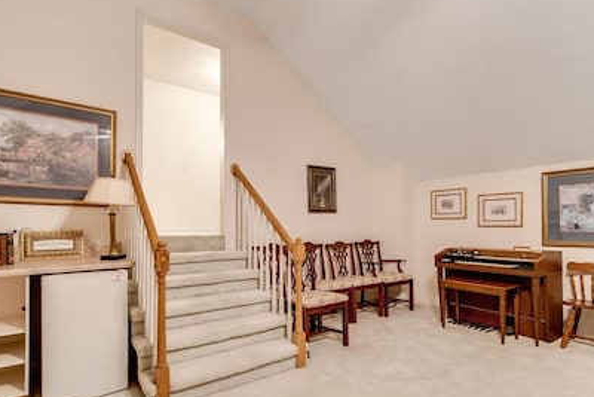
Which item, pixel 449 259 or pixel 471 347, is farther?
pixel 449 259

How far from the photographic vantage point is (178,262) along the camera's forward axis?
10.9 ft

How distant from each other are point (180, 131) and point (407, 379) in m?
4.36

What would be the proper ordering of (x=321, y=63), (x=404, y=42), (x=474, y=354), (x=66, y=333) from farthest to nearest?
(x=321, y=63) → (x=404, y=42) → (x=474, y=354) → (x=66, y=333)

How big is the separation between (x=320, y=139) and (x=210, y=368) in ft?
11.2

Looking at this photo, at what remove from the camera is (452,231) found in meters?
4.86

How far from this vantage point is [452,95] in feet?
13.1

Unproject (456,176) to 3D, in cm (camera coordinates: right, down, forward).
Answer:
(215, -27, 487)

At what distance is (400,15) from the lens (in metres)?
3.61

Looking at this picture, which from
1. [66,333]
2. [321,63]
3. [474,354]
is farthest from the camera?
[321,63]

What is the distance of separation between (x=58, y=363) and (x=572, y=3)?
14.6 feet

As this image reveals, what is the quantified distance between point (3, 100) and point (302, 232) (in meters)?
3.24

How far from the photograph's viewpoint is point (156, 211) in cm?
507

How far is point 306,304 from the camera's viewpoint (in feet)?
10.9

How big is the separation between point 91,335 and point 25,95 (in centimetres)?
198

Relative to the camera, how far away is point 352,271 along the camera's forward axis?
502 cm

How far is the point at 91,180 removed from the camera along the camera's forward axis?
3.23m

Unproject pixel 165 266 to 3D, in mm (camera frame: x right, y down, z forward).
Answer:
(-835, 446, 2285)

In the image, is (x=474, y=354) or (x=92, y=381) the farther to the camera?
(x=474, y=354)

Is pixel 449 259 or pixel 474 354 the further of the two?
pixel 449 259

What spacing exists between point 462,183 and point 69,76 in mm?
4544

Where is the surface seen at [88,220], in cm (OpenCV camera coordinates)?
(-184, 21, 321)

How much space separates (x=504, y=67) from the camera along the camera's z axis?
3459 mm
